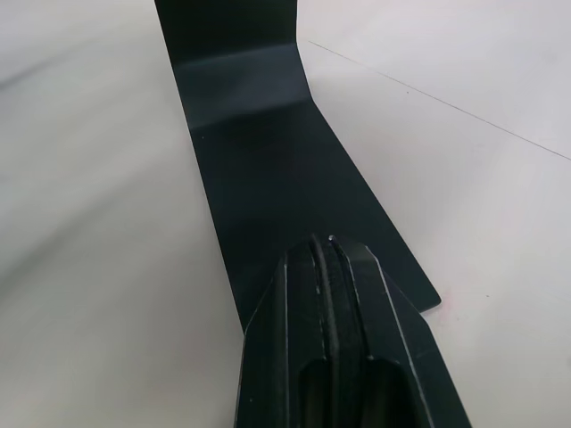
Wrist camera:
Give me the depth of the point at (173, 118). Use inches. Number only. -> 5.4
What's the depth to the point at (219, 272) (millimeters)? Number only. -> 99
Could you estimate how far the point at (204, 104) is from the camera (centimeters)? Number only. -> 12.8
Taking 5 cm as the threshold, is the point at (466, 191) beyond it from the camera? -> Yes
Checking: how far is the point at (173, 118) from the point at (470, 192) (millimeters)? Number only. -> 113
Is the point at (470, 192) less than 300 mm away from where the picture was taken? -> Yes
